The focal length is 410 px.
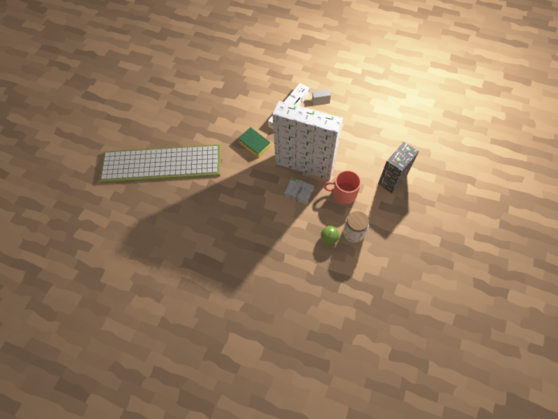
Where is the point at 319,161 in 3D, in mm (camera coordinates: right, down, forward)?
(135, -160, 1387)

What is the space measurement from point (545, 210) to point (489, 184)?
0.195 meters

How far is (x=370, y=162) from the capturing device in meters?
1.495

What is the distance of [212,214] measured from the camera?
4.671ft

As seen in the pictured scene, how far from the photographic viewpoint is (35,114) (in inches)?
64.34

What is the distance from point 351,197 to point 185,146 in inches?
25.12

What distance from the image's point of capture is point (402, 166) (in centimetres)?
130.7

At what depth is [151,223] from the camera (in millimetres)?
1416

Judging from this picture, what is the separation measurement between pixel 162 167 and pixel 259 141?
363mm

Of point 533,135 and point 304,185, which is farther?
point 533,135

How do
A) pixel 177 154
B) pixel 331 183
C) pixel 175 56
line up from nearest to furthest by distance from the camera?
1. pixel 331 183
2. pixel 177 154
3. pixel 175 56

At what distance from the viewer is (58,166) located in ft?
5.007

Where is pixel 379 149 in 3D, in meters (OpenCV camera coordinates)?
(0.370, -0.219, 1.517)

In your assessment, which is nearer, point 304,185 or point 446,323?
point 446,323

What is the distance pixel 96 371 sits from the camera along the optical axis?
121.3cm

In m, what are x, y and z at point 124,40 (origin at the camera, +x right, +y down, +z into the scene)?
(-0.672, -0.732, 1.797)

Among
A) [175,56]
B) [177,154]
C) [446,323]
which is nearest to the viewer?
[446,323]

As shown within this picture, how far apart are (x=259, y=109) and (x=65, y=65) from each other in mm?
862

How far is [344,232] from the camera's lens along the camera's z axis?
1.342 meters

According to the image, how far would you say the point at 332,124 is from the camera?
1226mm

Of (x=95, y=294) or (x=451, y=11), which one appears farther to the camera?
(x=451, y=11)

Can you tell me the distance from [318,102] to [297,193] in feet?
1.356

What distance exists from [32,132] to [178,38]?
711mm
